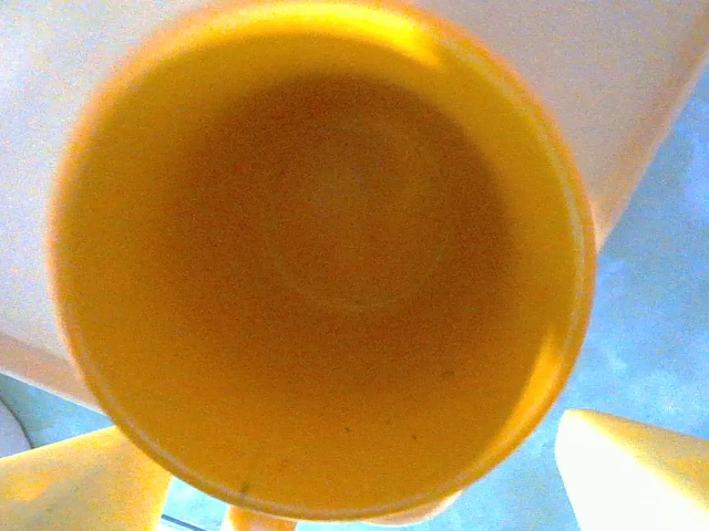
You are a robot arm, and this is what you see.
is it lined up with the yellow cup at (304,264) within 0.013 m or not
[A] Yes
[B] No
B
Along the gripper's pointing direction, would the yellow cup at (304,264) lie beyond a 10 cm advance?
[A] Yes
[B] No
B
